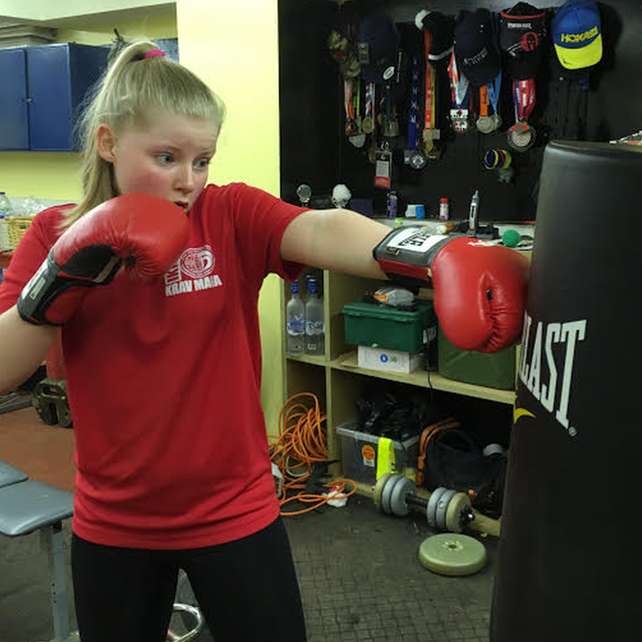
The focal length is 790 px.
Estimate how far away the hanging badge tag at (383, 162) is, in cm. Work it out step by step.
Edges: (384, 140), (384, 188)
Actual span ≈ 22.3 cm
Span in pixels = 188 - 140 = 48 px
Distance = focal length * actual span / span in pixels = 790 * 22.3 / 48 = 367.0 cm
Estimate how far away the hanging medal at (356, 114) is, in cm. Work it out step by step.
Edges: (353, 79), (357, 149)
Actual span ≈ 31.9 cm
Span in pixels = sqrt((357 - 353)^2 + (149 - 79)^2) = 70 px
Distance = focal length * actual span / span in pixels = 790 * 31.9 / 70 = 360.0 cm
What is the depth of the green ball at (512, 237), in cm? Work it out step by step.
Edges: (501, 238), (520, 238)
Actual span ≈ 7.3 cm
Span in pixels = 520 - 501 = 19 px
Distance = focal length * actual span / span in pixels = 790 * 7.3 / 19 = 303.5 cm
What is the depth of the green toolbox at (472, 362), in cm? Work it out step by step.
Edges: (437, 351), (515, 371)
Actual span ≈ 31.0 cm
Span in pixels = sqrt((515 - 437)^2 + (371 - 351)^2) = 81 px
Distance = focal length * actual span / span in pixels = 790 * 31.0 / 81 = 302.3 cm
